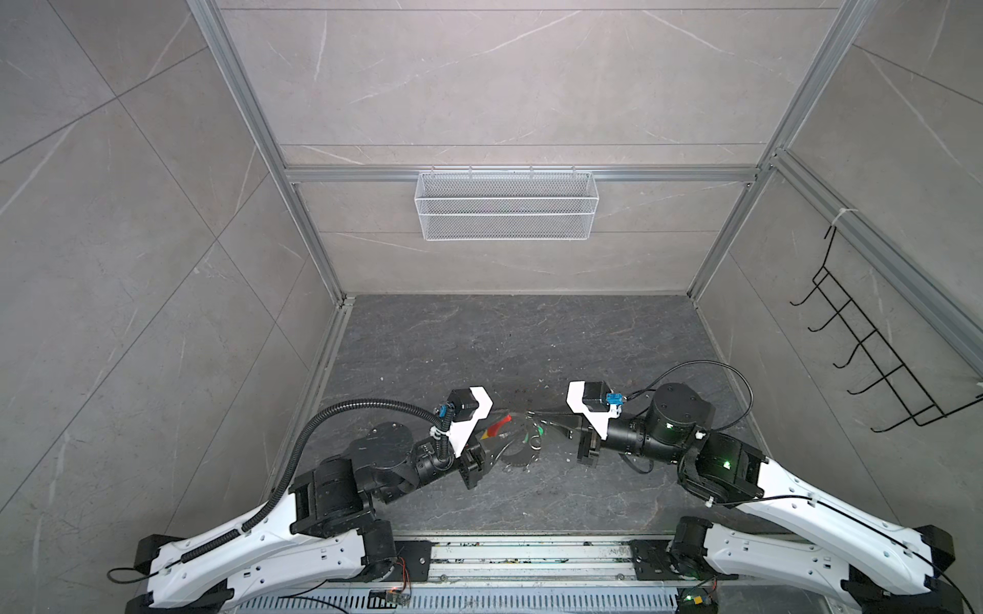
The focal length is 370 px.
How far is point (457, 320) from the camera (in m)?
1.169
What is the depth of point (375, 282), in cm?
124.3
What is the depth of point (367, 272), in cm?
119.9
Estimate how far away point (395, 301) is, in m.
1.217
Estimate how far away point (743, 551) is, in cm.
58.7
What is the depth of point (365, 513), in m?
0.438
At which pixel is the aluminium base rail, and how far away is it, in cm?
(454, 558), 76.5 cm
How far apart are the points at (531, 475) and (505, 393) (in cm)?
22.3
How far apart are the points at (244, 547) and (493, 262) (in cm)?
91.3
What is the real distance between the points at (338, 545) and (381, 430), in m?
0.333
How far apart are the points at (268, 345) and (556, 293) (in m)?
0.837
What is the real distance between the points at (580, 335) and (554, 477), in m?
0.431
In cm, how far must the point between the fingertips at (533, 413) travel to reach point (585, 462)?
10.0
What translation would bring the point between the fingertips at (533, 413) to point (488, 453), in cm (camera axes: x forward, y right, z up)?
-7.6, -6.6, -3.4
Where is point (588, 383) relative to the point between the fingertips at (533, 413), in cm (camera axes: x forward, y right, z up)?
-9.6, 6.0, 6.0
